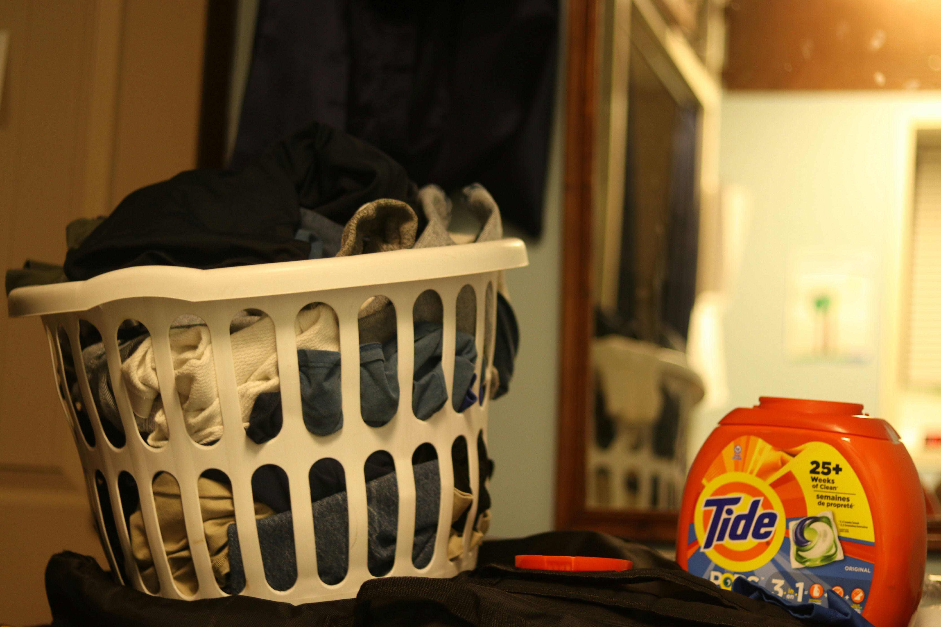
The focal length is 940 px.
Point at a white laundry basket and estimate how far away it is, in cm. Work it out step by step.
Pixel: (294, 438)
Opposite edges: (69, 419), (486, 382)
Apparent size = √((486 − 69)² + (419 − 382)²) = 419 px
Actual size ≈ 40.0 cm
Distance from the camera = focal length × actual size / apparent size = 940 × 40.0 / 419 = 89.7 cm
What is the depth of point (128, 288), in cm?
83.4
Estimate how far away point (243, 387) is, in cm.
88.5
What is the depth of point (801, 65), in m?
1.308
